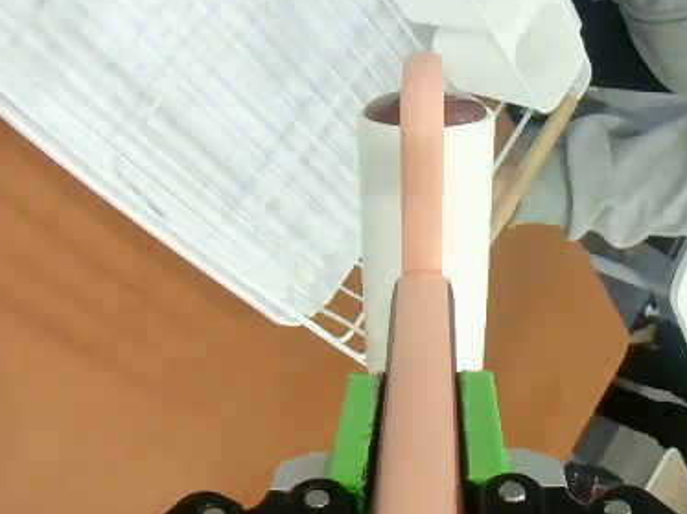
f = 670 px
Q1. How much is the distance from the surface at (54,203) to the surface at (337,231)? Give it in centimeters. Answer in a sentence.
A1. Measured in 3D, the distance from the surface at (54,203) to the surface at (337,231) is 25 cm.

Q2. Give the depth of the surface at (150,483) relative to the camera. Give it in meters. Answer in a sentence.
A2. Looking through the camera, the surface at (150,483) is about 0.53 m away.

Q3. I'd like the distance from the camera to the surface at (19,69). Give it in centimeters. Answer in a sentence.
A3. Seen from the camera, the surface at (19,69) lies at a depth of 37 cm.

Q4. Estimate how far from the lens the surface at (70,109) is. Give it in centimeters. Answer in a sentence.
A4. Looking through the camera, the surface at (70,109) is about 40 cm away.

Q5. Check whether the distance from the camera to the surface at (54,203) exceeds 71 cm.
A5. no

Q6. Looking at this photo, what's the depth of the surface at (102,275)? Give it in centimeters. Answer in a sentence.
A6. In this image, the depth of the surface at (102,275) is roughly 45 cm.

